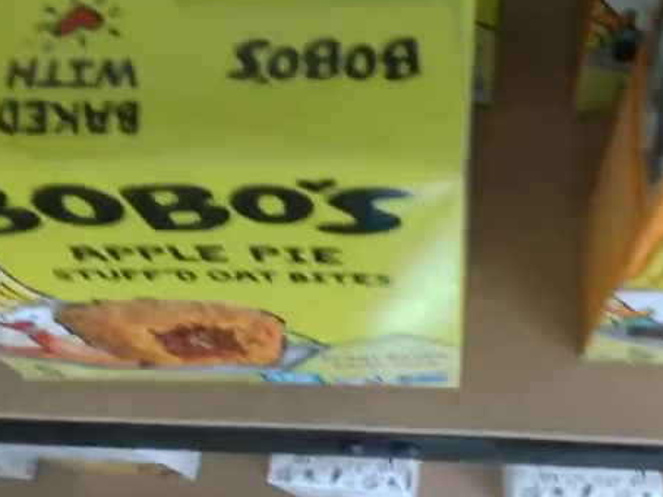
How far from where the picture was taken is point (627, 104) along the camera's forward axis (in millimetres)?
222

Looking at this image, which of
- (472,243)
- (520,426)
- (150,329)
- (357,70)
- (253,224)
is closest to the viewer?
(357,70)

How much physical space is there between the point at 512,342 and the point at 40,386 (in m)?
0.169

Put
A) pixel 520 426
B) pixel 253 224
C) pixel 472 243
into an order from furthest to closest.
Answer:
pixel 472 243, pixel 520 426, pixel 253 224

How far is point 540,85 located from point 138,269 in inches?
7.31

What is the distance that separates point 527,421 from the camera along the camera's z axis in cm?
29.4

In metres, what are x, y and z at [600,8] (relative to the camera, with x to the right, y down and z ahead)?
(0.086, -0.076, 0.279)

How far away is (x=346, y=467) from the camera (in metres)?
0.758

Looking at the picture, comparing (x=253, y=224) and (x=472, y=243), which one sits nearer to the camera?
(x=253, y=224)

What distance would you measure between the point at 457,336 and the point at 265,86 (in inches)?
4.29

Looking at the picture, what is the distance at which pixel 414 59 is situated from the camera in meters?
0.173

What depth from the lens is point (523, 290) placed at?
310 millimetres

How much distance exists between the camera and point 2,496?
981mm

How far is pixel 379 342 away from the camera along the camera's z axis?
0.851 feet

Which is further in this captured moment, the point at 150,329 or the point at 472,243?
the point at 472,243

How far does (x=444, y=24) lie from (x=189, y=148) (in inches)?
2.19

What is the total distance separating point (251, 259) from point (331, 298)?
0.029m

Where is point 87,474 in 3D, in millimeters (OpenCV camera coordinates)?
(-266, 247, 979)

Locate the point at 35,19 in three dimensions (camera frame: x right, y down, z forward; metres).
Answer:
(-0.060, -0.046, 0.185)

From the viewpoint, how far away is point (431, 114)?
17.0 centimetres

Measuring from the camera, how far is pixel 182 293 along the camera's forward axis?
0.236m

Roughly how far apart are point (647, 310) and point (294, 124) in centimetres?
12.6

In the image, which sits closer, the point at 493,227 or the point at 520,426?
the point at 520,426
